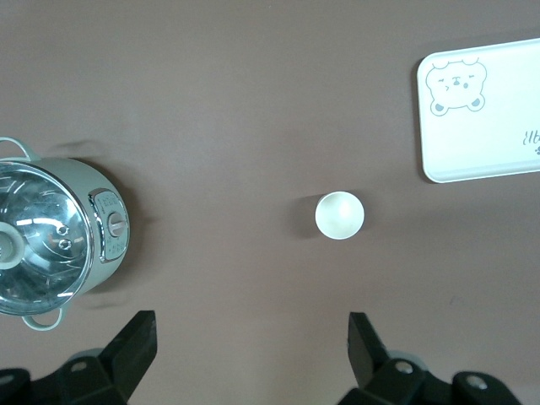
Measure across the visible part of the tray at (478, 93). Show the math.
Actual size ≈ 22.1 cm
Edges: (477, 47), (486, 176)
Apparent size = √((486 - 477)² + (176 - 47)²) = 129 px
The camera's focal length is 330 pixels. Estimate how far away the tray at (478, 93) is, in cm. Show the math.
Depth = focal length × actual size / apparent size = 330 × 22.1 / 129 = 56.5 cm
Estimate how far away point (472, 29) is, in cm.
55.0
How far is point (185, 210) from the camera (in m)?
0.61
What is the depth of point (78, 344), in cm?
66.1
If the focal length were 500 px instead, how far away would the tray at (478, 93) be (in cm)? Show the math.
Depth = focal length × actual size / apparent size = 500 × 22.1 / 129 = 85.7 cm
